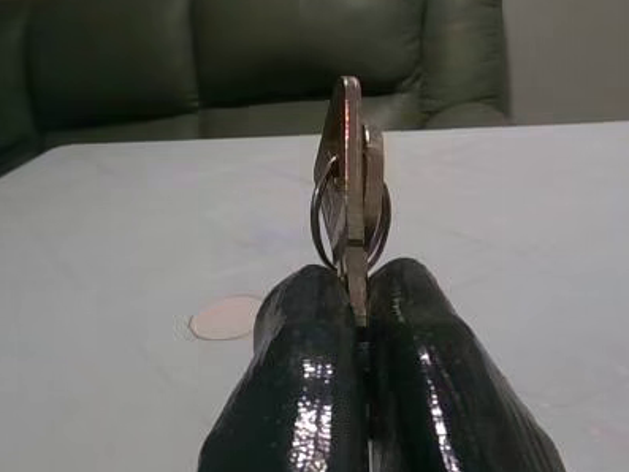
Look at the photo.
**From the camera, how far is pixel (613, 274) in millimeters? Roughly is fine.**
356

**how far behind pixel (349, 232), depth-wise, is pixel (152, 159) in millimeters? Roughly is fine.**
746

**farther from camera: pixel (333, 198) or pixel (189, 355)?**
pixel (189, 355)

